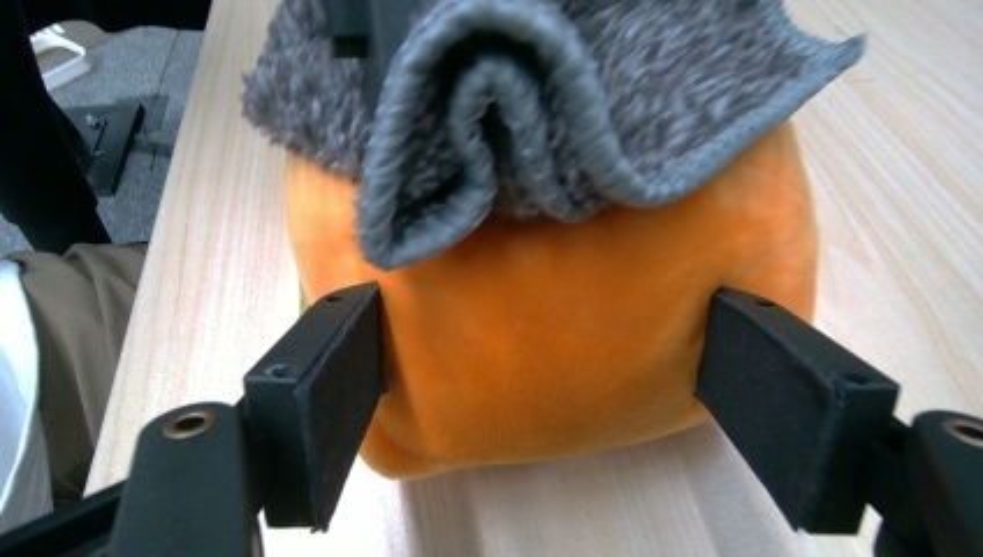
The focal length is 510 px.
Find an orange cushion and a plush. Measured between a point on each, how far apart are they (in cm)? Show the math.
Orange cushion: pixel (543, 321), depth ≈ 9.8 cm
Plush: pixel (518, 172), depth ≈ 7.2 cm
Gap in the image plane ≈ 2.4 cm
Depth gap = 9.8 − 7.2 = 2.6 cm
Distance = √(gap in the image plane² + depth gap²) = √(2.4² + 2.6²) = 3.5 cm
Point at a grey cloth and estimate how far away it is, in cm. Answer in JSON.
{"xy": [569, 107], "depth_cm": 6.6}
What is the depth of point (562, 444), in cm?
11.1
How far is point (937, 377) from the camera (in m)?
0.16
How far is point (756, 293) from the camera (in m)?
0.09
